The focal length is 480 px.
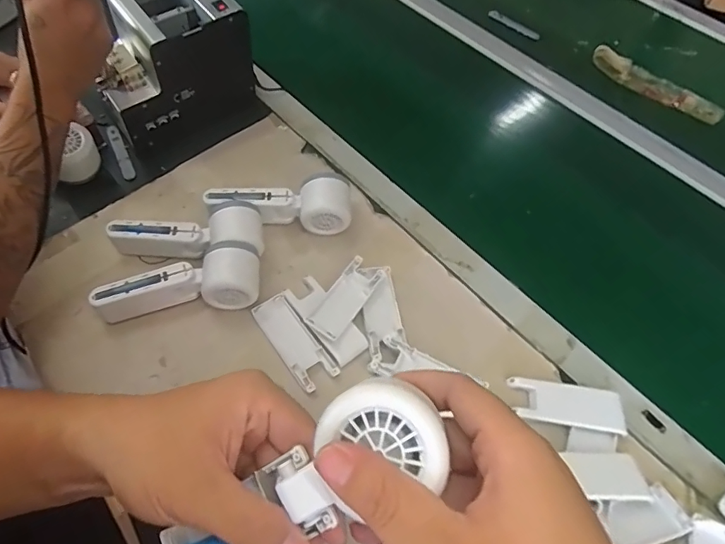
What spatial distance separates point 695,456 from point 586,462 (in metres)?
0.116

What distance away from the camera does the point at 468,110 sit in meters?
1.687

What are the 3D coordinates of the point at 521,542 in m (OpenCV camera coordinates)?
(0.056, 0.096, 0.188)

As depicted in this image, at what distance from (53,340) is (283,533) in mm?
381

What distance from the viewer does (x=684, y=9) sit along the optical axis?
886mm

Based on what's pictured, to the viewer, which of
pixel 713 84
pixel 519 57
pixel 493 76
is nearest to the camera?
pixel 713 84

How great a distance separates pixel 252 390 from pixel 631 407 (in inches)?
16.16

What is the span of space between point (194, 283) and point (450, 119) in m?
1.428

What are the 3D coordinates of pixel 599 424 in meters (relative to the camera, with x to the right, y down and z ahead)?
(0.216, 0.139, 0.487)

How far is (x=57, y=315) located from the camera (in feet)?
1.581

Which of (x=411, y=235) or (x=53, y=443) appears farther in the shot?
(x=411, y=235)

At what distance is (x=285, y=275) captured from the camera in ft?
1.759

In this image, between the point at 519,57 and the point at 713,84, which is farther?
the point at 519,57

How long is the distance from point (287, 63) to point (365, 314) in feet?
4.135

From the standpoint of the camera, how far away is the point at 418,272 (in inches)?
22.16

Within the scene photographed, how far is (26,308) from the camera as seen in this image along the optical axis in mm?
477

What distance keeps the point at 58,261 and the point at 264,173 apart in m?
0.266

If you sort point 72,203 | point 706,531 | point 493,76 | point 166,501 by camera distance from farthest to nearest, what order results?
point 493,76, point 72,203, point 706,531, point 166,501

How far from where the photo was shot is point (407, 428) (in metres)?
0.214

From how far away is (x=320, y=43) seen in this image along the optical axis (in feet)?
4.778

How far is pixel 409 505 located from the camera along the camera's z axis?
19.4 cm

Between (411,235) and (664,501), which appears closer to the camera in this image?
(664,501)

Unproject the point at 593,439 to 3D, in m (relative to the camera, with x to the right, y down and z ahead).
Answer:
(0.209, 0.152, 0.483)
